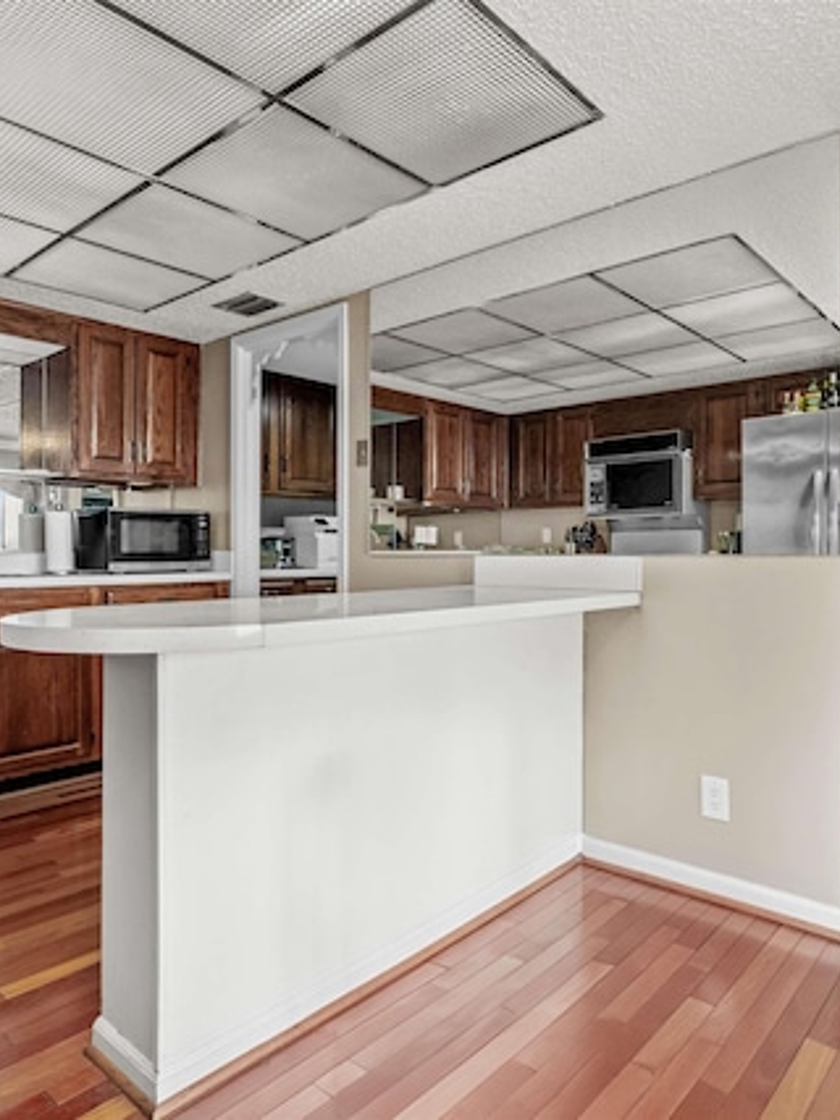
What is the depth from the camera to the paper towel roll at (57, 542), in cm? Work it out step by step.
Edges: (59, 509), (60, 574)
Actual span parallel to the image plane ~ 31.9 cm
Span in pixels = sqrt((60 - 59)**2 + (574 - 509)**2) = 65 px
Focal length ~ 800 px
Depth = focal length * actual span / span in pixels = 800 * 31.9 / 65 = 392.6 cm
